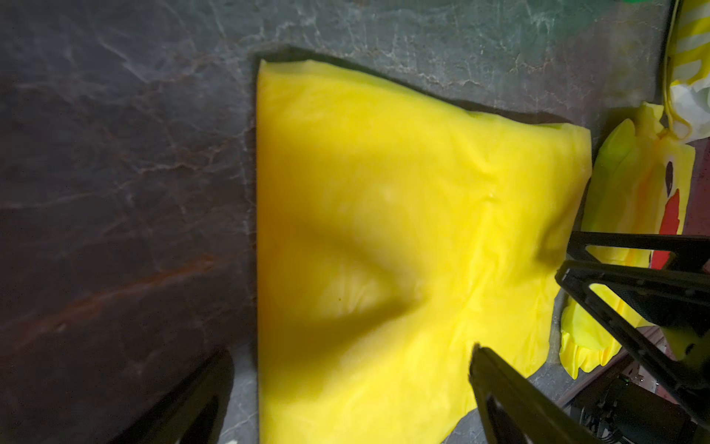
Estimate the distance from the fingertips to the yellow garment at (418, 201). I need it in cm. Approximately 6.8 cm.
